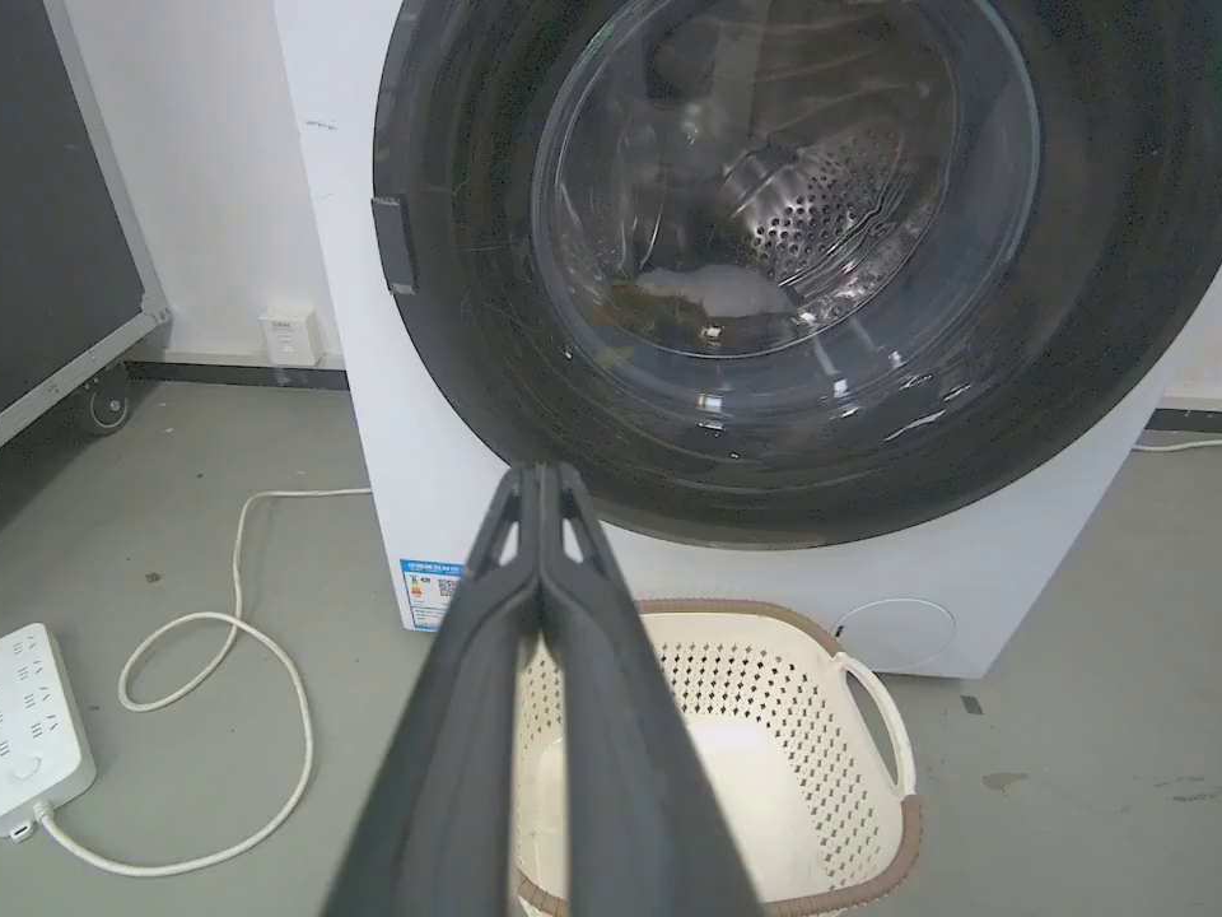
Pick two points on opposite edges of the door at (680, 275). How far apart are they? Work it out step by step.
Real size ≈ 48.9 cm
Endpoints: (385, 275), (1213, 275)
Size in the image = 1213 - 385 = 828 px
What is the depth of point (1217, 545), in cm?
80.4
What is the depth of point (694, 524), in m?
0.50
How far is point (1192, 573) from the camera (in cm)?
76.9
